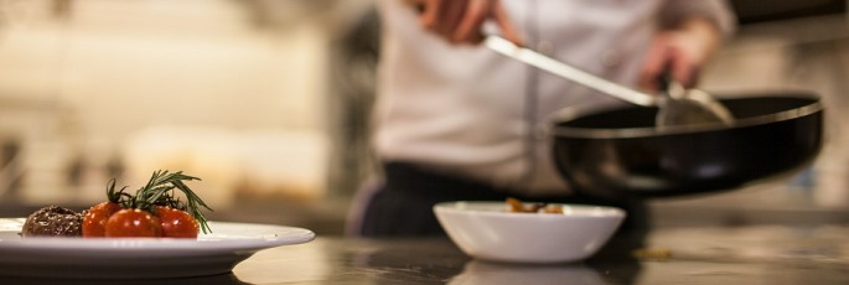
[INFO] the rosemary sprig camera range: 1.27 m
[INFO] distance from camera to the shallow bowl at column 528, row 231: 1.36 m
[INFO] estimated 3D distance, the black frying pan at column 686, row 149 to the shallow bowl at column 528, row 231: 0.27 m
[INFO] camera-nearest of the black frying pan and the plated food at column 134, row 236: The plated food
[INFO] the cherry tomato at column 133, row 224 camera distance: 1.16 m
